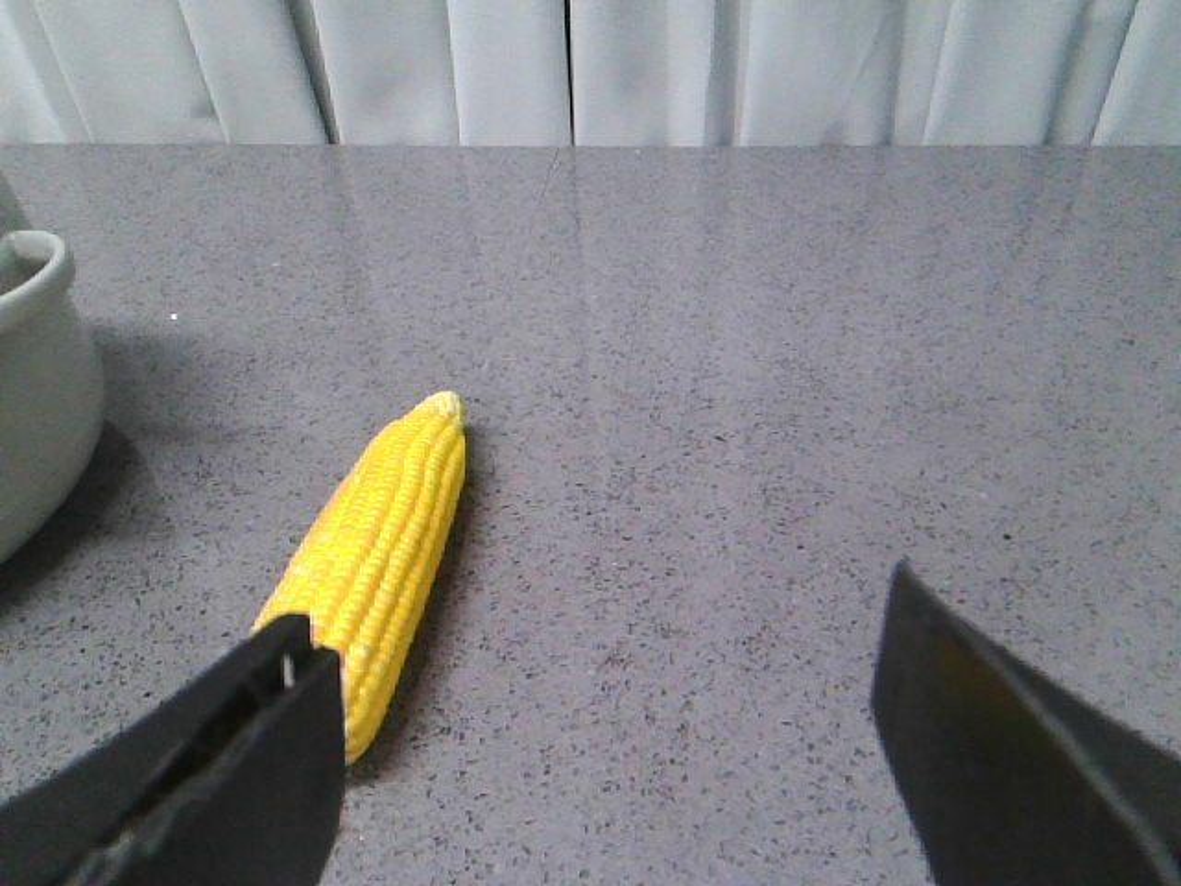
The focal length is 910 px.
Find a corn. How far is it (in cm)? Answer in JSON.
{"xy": [362, 571], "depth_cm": 30.9}
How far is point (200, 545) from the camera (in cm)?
38.5
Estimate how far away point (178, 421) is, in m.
0.454
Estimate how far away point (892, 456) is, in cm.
41.3
